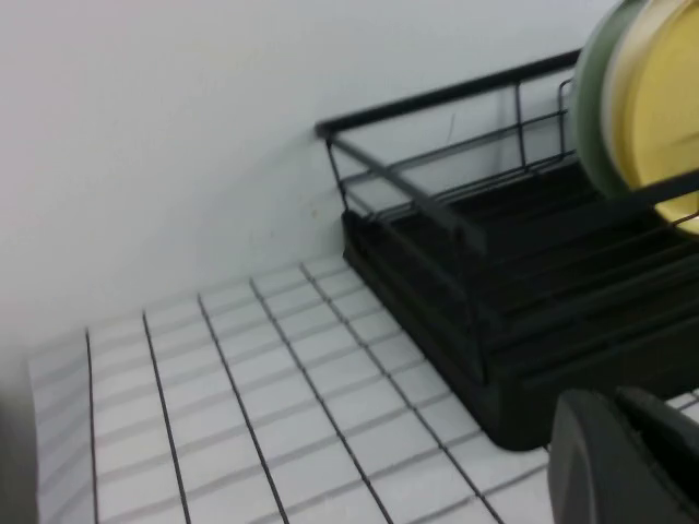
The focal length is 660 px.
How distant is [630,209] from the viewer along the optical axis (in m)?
0.365

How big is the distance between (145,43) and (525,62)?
0.343 meters

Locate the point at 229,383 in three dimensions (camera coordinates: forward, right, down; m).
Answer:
(0.502, -0.092, 0.087)

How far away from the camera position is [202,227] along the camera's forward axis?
2.003ft

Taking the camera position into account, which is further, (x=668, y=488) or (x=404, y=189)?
(x=404, y=189)

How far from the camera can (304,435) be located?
1.434ft

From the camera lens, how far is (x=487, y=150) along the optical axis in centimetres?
66.4

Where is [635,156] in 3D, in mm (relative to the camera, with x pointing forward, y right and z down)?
(490, 207, -82)

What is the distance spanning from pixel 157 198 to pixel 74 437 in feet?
0.698

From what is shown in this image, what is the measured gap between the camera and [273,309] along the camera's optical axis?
592 mm

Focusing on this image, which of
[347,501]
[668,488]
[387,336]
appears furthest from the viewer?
[387,336]

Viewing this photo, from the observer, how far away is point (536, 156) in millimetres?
682

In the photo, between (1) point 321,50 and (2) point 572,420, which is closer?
(2) point 572,420

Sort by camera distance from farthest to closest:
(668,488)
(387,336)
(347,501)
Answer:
(387,336)
(347,501)
(668,488)

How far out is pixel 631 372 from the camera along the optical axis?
1.294 feet

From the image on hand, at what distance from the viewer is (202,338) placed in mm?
567

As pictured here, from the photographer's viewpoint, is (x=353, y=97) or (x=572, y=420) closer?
(x=572, y=420)

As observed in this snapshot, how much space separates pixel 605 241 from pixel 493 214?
11.2 centimetres

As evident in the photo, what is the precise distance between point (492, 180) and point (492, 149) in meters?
0.032

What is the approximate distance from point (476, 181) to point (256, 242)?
0.755 ft

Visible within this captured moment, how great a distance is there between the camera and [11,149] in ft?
1.738

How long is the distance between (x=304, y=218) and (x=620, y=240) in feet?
0.932

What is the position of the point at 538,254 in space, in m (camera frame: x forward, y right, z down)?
(0.573, 0.161, -0.012)
